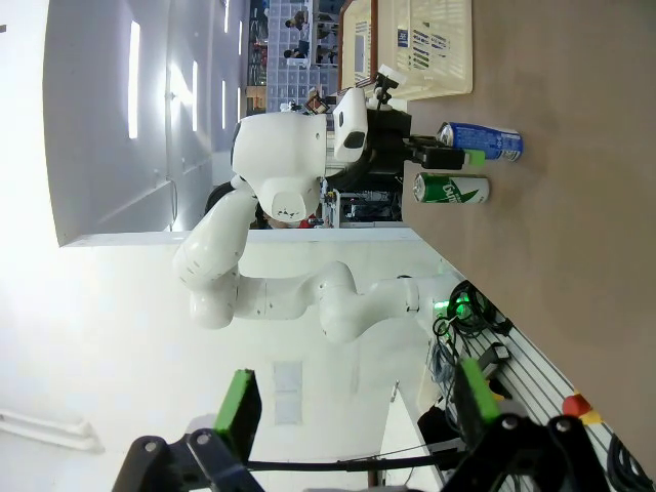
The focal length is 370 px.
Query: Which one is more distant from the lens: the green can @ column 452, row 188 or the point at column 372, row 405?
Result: point at column 372, row 405
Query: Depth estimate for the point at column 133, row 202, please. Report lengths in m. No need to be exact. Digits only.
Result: 2.7
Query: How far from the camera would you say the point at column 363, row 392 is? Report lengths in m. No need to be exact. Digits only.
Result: 2.2
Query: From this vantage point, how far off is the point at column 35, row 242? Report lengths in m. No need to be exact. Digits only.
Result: 1.6
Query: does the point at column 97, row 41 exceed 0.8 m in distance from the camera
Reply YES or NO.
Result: YES
